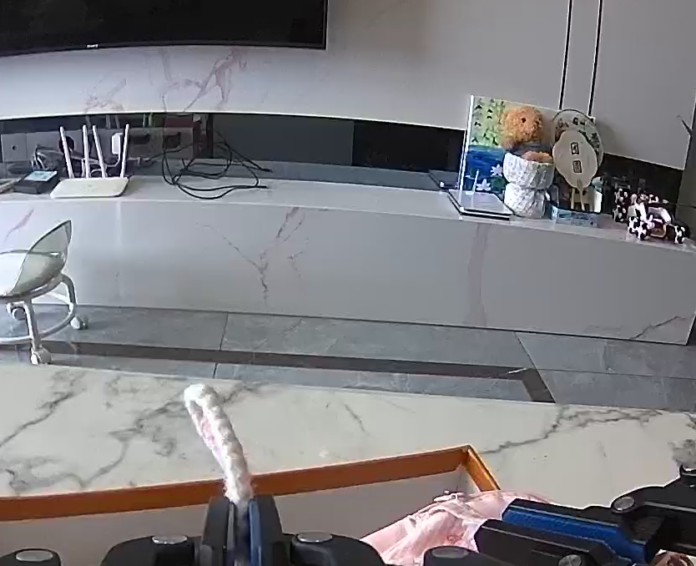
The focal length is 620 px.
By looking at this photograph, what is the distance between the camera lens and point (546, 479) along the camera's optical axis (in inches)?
20.19

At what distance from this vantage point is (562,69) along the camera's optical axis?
1.677 metres

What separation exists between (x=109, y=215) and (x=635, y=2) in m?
1.628

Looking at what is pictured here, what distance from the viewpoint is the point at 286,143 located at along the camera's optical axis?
174.1cm

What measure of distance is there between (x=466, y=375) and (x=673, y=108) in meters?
1.119

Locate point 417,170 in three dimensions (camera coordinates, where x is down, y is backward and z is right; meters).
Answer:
(-0.330, -1.807, 0.208)

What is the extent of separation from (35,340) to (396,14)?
1.249 metres

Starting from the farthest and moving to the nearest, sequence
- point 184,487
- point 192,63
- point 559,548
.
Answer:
1. point 192,63
2. point 184,487
3. point 559,548

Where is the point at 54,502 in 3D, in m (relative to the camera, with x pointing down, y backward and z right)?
(0.111, -0.279, -0.149)

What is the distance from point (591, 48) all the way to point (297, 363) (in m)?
1.243

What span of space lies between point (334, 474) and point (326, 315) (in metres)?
1.317

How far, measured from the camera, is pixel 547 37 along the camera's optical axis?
1637 mm

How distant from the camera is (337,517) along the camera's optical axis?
34.4 cm

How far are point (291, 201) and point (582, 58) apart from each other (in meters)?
0.966

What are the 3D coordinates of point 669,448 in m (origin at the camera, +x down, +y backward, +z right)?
(0.158, -0.574, 0.343)

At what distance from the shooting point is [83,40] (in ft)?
4.760

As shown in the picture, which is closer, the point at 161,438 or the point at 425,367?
the point at 161,438

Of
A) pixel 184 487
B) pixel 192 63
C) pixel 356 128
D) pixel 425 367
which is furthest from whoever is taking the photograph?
pixel 356 128

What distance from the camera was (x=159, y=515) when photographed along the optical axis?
30.3 cm

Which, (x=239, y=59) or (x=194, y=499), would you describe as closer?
(x=194, y=499)

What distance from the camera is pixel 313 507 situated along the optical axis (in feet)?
1.099

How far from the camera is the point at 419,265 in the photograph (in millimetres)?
1606

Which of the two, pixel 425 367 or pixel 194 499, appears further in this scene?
pixel 425 367
